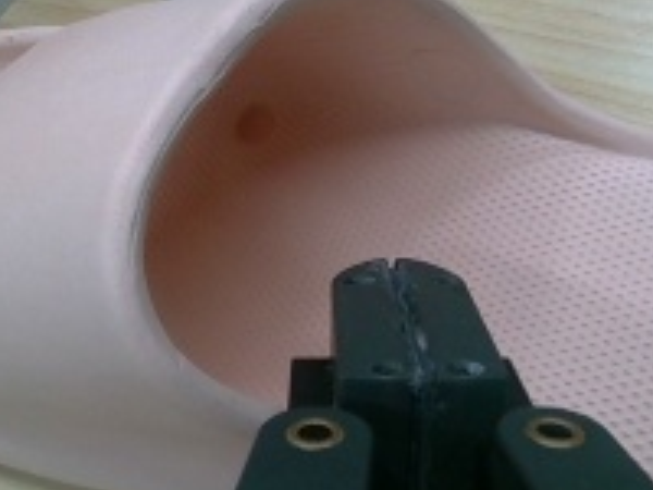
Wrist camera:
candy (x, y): Not in this picture.
nearest pick (the spot at (471, 184), the spot at (17, 321)): The spot at (17, 321).
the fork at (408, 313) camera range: Not in the image.
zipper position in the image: Not visible.
